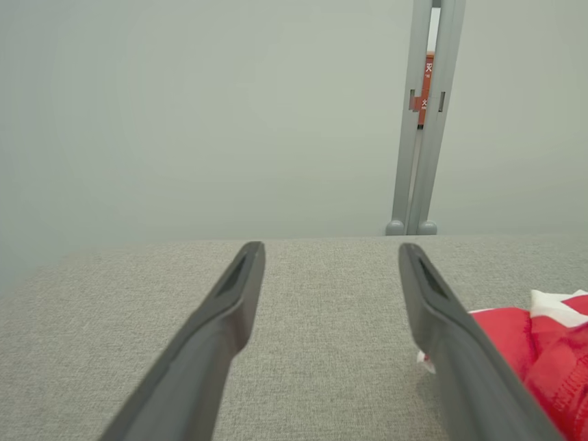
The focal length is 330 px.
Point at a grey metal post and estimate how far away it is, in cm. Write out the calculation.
Pixel: (424, 137)
Edge pixels: (402, 114), (446, 120)
Size in pixels = √((446 − 402)² + (120 − 114)²) = 44 px
True size ≈ 8.2 cm
Distance from the camera = focal length × true size / size in pixels = 330 × 8.2 / 44 = 61.5 cm
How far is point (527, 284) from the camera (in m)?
0.312
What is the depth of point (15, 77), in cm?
54.8
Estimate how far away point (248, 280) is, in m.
0.086
